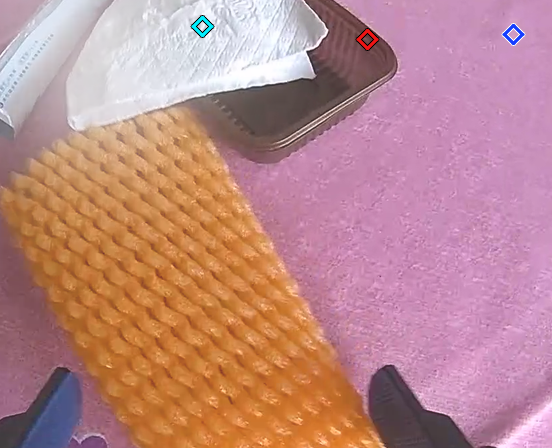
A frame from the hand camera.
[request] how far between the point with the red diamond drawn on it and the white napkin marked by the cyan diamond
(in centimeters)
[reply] 6.1
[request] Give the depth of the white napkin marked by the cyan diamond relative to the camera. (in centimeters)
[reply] 13.5
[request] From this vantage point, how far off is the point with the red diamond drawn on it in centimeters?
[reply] 14.4
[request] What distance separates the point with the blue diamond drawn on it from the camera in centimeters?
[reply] 18.0
